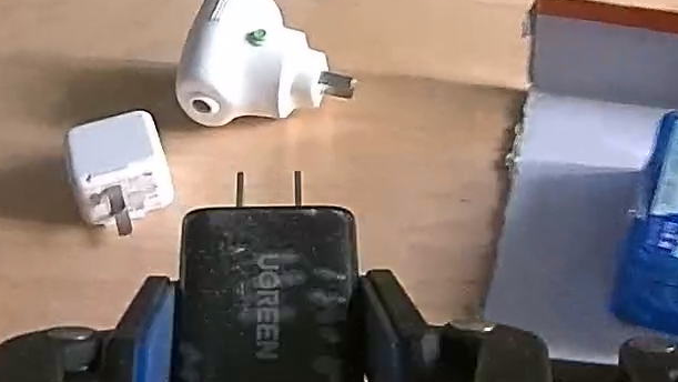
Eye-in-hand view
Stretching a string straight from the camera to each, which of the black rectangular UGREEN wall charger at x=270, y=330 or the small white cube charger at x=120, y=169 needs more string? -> the small white cube charger
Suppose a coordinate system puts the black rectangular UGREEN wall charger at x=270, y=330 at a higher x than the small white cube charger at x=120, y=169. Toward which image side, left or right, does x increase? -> right
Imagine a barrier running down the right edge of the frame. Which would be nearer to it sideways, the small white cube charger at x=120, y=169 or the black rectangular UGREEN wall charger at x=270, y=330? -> the black rectangular UGREEN wall charger
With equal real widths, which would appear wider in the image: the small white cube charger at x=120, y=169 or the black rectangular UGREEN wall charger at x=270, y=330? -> the black rectangular UGREEN wall charger
